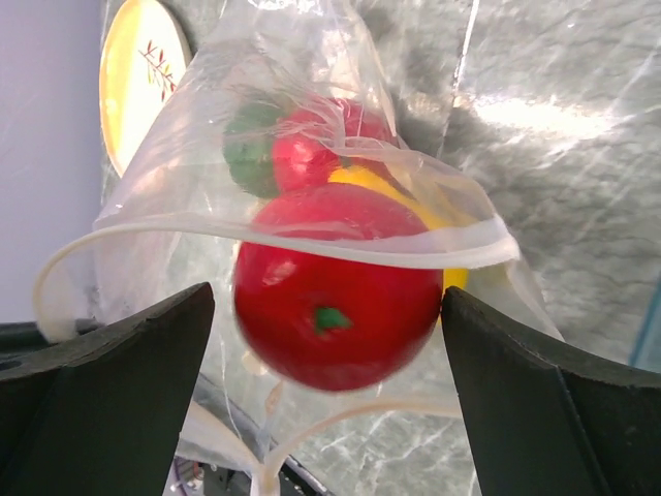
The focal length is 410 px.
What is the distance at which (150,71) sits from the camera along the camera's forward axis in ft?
1.432

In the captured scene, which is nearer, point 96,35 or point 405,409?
point 405,409

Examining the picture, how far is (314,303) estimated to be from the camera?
0.400 feet

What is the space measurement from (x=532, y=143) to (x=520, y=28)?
60mm

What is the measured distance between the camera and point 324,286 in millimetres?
121

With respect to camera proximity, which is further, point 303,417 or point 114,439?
point 303,417

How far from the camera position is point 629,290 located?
193mm

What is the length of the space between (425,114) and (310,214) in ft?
0.499

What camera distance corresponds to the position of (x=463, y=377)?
0.123 m

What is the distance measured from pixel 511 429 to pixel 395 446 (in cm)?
23.6

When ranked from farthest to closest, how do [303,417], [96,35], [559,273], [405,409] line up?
[96,35]
[303,417]
[405,409]
[559,273]

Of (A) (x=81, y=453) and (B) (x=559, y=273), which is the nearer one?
(A) (x=81, y=453)

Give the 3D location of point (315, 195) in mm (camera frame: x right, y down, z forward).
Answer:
(-8, -17, 137)

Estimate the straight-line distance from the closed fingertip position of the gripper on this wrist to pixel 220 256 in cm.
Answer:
28.1

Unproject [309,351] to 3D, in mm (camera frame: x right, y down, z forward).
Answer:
(-9, 33, 126)

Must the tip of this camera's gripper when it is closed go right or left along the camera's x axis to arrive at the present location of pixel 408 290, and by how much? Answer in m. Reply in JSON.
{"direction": "right", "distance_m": 0.027}

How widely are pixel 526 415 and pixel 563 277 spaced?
0.154 meters

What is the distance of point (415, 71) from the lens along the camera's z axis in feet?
0.817

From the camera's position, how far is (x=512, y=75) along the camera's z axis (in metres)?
0.214

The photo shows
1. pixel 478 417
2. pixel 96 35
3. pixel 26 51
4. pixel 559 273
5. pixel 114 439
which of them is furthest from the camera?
pixel 96 35

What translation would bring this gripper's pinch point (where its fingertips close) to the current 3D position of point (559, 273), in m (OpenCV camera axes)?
(0.122, -0.004, 0.063)

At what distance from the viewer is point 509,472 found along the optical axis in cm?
9.0

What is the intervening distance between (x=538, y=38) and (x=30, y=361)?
24.2 cm

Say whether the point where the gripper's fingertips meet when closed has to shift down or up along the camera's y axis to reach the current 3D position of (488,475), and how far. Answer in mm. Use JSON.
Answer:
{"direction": "down", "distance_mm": 40}

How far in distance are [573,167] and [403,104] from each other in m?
0.107

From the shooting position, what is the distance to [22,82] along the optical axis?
0.500 m

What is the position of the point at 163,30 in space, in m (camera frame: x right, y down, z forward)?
(-0.177, -0.218, 0.407)
